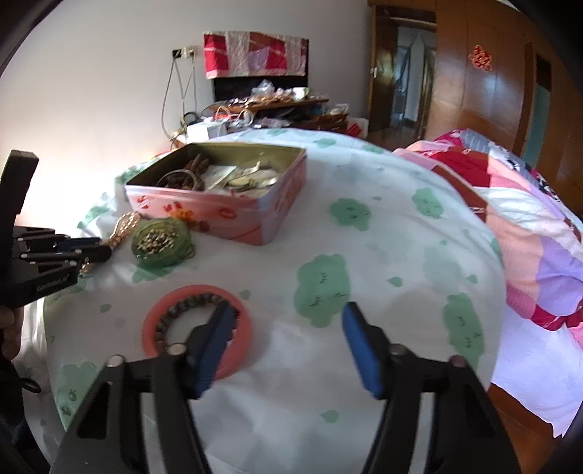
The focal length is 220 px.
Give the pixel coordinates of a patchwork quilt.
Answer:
(528, 225)

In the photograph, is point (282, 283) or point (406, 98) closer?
point (282, 283)

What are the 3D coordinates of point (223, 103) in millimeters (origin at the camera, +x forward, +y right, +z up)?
(1272, -427, 1003)

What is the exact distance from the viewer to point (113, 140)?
99.6cm

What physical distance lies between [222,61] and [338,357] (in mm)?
1627

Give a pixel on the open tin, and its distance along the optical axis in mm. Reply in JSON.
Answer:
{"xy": [226, 215], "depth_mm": 193}

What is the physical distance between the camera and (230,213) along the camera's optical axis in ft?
0.621

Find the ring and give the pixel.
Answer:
(148, 328)

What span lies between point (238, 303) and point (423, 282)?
15.2 cm

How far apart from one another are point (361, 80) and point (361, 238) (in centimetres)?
308.0

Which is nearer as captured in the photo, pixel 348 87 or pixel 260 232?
pixel 260 232

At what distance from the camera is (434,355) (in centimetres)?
11.2

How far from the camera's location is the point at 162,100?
42.39 inches

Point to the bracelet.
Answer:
(182, 305)

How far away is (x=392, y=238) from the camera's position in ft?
0.674

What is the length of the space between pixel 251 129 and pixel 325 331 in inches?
52.47

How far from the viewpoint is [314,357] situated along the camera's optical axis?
12.5 cm

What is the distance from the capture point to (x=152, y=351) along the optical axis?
0.118 m

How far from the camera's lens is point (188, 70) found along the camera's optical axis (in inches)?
41.23

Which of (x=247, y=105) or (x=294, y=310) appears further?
(x=247, y=105)

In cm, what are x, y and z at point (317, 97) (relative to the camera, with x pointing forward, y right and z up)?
(150.2, 26.9, 122.1)
